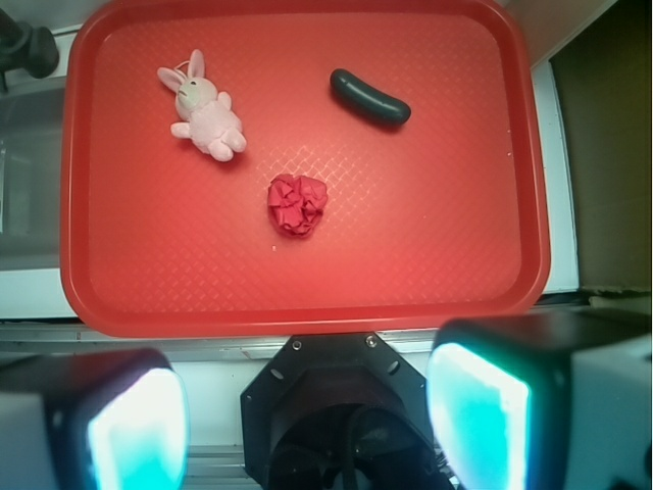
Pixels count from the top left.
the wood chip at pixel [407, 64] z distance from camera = not in the image
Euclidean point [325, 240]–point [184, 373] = 6 in
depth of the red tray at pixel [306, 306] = 11 in
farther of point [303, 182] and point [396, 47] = point [396, 47]
